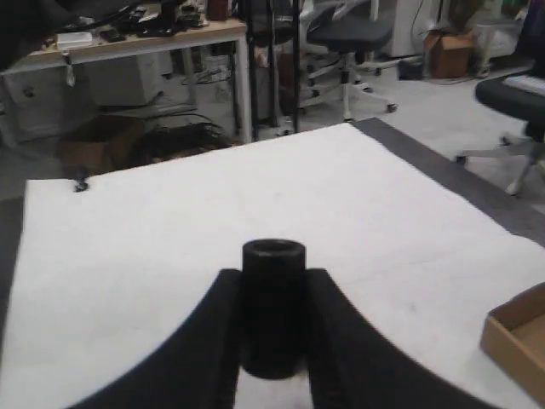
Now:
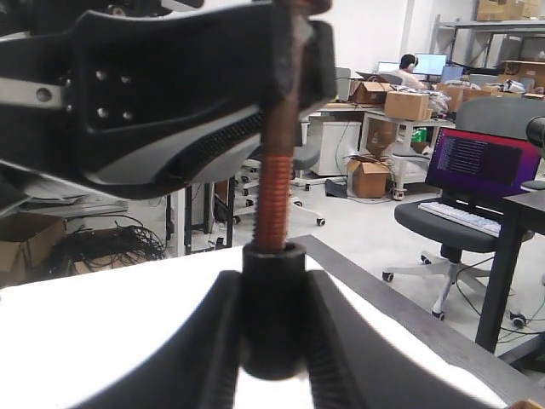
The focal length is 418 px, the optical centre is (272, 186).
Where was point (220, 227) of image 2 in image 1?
[286, 120]
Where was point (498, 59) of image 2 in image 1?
out of view
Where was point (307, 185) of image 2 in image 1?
[378, 69]
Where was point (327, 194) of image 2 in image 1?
[400, 78]
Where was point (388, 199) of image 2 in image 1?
[470, 78]
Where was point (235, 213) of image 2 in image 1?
[301, 105]
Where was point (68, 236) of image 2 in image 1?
[146, 135]
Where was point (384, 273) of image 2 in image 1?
[458, 157]
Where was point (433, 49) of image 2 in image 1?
out of view
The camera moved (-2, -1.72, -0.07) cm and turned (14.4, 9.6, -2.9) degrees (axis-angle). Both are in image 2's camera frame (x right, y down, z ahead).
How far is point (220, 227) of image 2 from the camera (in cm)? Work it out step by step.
In image 1: (286, 120)
Lens distortion: small
Corrected for the turn = (286, 120) rotated by (-14.4, -9.6, 2.9) degrees = (216, 225)
Disparity in x = 216 - 220 = -4 px, too small to triangulate
Depth by eye: about 268.8 cm
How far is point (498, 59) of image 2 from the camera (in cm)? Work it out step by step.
In image 1: out of view, so can't triangulate
Depth by eye: about 507.2 cm
